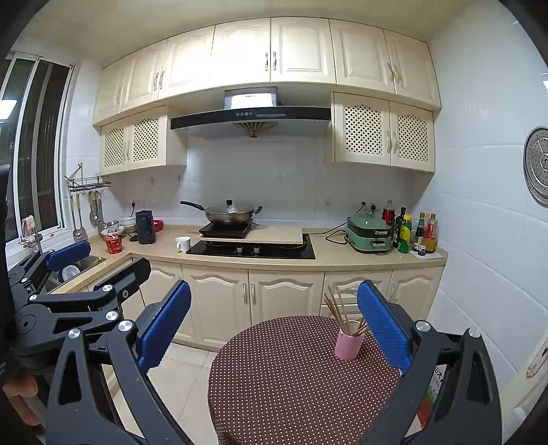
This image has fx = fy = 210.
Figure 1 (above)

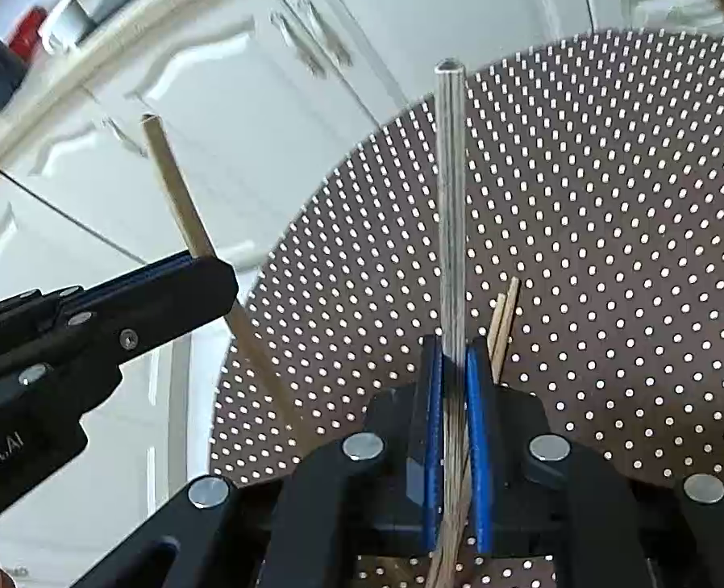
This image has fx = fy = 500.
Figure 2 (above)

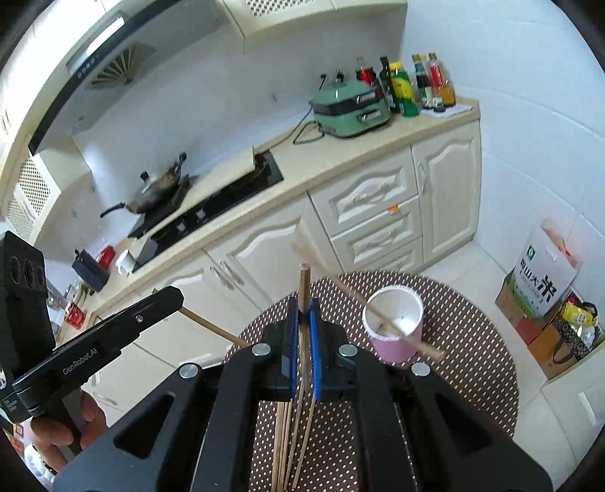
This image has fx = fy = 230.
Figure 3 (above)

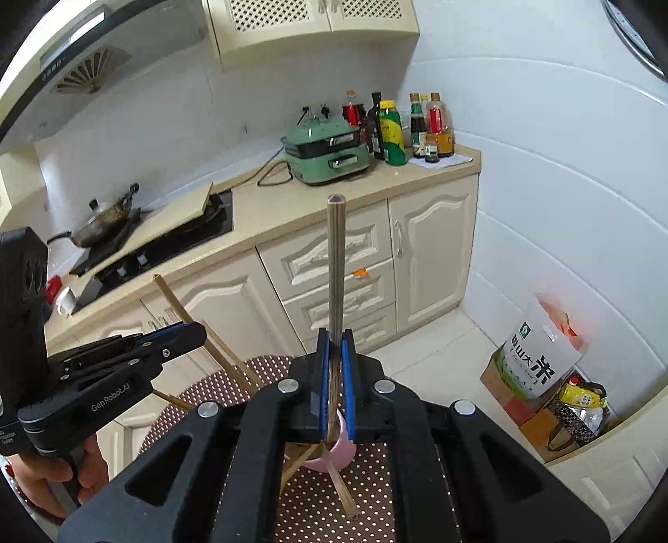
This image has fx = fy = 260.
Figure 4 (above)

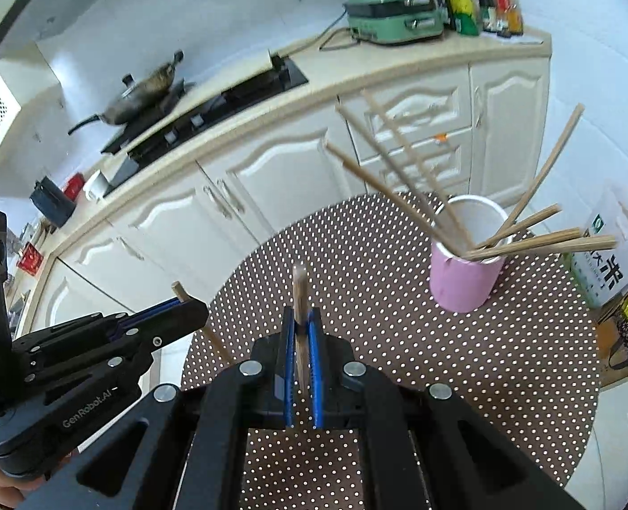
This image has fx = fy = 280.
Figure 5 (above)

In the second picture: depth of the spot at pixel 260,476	30.9 cm
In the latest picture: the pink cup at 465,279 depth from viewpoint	22.1 cm
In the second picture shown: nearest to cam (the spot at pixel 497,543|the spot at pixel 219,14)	The spot at pixel 497,543
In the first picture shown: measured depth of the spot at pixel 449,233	94.2 cm
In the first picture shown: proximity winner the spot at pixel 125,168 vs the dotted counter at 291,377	The dotted counter at 291,377
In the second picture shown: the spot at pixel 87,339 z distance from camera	10.3 cm
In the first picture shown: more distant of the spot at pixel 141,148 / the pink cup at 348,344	The spot at pixel 141,148
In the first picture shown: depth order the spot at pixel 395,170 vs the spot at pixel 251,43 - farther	The spot at pixel 395,170
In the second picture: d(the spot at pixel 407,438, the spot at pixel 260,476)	25.5 cm
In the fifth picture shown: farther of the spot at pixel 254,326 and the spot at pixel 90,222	The spot at pixel 90,222
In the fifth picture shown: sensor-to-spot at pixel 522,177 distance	89.9 cm
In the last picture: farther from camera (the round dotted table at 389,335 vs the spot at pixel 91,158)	The spot at pixel 91,158
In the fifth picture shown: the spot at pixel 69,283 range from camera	78.9 cm
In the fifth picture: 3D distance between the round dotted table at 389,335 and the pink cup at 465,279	11.3 cm
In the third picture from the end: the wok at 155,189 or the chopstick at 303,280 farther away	The wok
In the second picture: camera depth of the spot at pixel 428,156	33.1 cm
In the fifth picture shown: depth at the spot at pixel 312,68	66.7 cm
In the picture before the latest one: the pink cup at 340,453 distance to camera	23.0 cm
